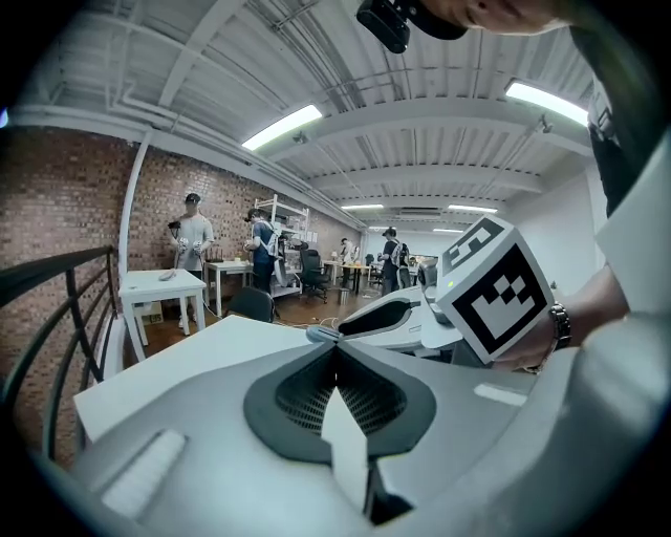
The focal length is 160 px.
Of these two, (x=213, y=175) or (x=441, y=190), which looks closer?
(x=213, y=175)

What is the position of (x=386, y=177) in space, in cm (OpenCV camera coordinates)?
(103.1, -189.4, 301.7)

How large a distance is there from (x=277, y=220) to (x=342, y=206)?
2646mm

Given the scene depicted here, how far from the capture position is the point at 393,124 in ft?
4.759

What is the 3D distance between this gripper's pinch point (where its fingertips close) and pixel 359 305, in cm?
339.7

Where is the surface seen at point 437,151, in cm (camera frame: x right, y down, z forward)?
(177.9, -206.0, 217.0)

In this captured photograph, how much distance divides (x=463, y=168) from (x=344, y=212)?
3394 mm

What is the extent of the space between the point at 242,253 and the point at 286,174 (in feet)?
6.117

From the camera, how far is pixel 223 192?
2.240m

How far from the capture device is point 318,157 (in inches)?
113.79

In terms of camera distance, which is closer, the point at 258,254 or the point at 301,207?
the point at 258,254

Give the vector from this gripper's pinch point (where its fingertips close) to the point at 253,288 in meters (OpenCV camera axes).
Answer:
(-0.535, 0.082, 0.810)

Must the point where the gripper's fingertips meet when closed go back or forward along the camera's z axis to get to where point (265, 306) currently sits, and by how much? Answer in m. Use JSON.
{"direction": "forward", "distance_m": 0.707}

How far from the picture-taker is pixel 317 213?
4.713 metres

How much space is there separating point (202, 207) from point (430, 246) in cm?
610.9

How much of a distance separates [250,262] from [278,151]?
77.29 inches

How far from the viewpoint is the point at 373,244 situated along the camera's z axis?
18.153 ft

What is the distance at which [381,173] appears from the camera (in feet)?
10.045

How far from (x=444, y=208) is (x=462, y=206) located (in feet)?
4.228

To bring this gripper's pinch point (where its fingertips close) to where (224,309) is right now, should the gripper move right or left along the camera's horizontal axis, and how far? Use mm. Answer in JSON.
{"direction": "left", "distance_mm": 1793}

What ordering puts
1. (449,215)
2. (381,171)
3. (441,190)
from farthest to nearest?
(449,215) > (441,190) > (381,171)

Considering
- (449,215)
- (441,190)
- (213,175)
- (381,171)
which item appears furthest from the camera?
(449,215)

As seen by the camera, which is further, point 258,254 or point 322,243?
point 322,243

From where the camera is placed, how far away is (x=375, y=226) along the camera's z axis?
5237 mm

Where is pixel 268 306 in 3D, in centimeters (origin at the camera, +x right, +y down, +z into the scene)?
(-37.1, 21.5, 80.8)

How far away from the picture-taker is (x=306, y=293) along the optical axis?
12.524 ft

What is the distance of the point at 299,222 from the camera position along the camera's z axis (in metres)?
3.343
